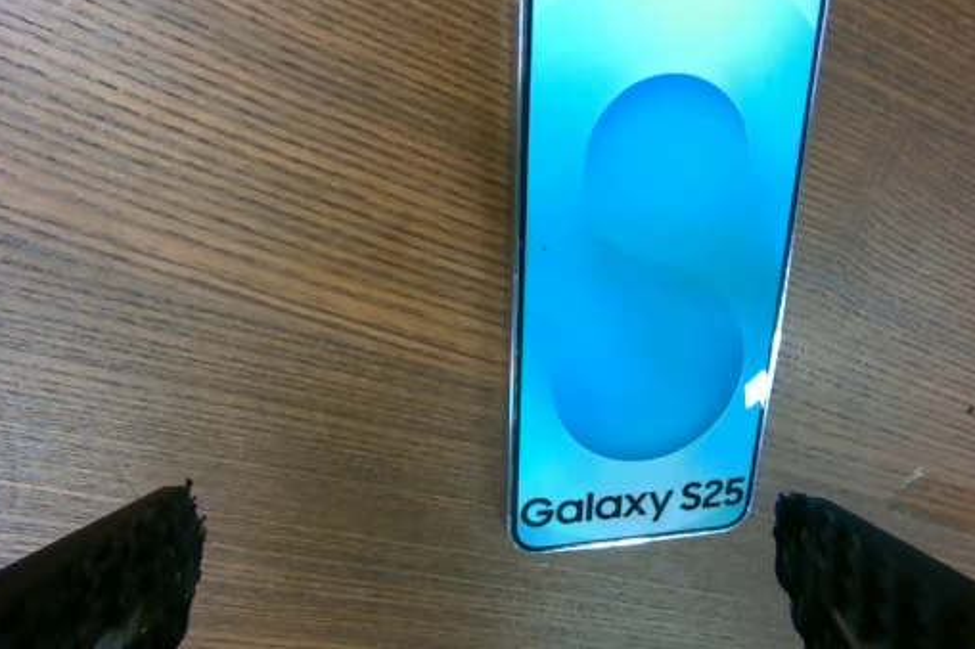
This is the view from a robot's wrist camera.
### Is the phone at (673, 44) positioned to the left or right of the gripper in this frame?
Right.

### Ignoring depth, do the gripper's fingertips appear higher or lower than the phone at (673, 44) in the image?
Lower.

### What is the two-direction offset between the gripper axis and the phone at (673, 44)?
Right 1.5 inches and up 2.5 inches.

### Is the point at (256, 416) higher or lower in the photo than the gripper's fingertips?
Higher.

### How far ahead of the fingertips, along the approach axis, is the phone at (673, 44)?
Around 2.9 inches.

